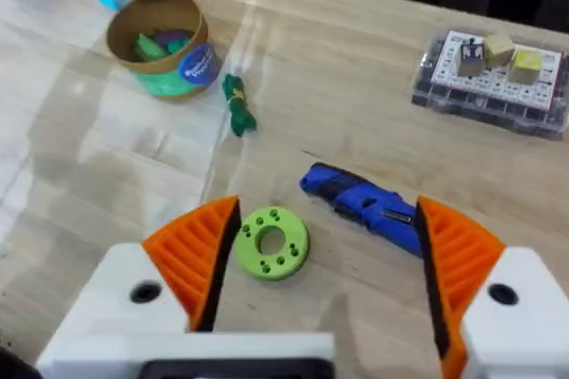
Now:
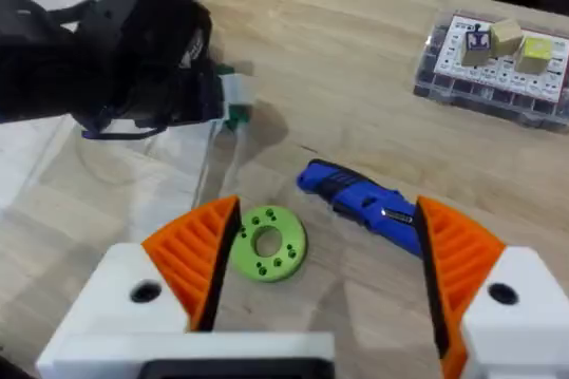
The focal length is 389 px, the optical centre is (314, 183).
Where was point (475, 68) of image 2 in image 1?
[470, 78]
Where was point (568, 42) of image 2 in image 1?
[557, 55]
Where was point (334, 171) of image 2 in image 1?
[335, 174]
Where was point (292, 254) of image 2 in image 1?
[295, 253]
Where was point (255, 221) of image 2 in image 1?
[260, 221]
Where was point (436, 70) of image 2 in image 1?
[433, 80]
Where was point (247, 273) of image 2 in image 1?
[251, 271]
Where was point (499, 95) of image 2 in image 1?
[493, 103]
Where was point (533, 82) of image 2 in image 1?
[525, 92]
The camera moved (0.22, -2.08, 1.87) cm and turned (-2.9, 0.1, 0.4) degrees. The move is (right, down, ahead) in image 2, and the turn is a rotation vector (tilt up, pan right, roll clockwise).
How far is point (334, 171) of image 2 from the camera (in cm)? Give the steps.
Match in image 1: (335, 174)
Lens distortion: small
Without the rotation = (335, 174) rotated by (2.9, -0.1, -0.4) degrees = (334, 154)
Shift in y = 154 - 171 = -17 px
Pixels from centre = 154 - 183 = -29 px
Depth = (focal length * move down - pixels from centre * move ahead) / shift = (389 * (-2.08) - (-29) * 1.87) / (-17) = (-809.12 - (-54.23)) / (-17) = -754.89 / (-17) = 44.4 cm
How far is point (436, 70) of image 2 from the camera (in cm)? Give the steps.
Match in image 1: (433, 80)
Lens distortion: small
Without the rotation = (433, 80) rotated by (2.9, -0.1, -0.4) degrees = (433, 58)
Shift in y = 58 - 70 = -12 px
Pixels from centre = 58 - 183 = -125 px
Depth = (focal length * move down - pixels from centre * move ahead) / shift = (389 * (-2.08) - (-125) * 1.87) / (-12) = (-809.12 - (-233.75)) / (-12) = -575.37 / (-12) = 47.9 cm
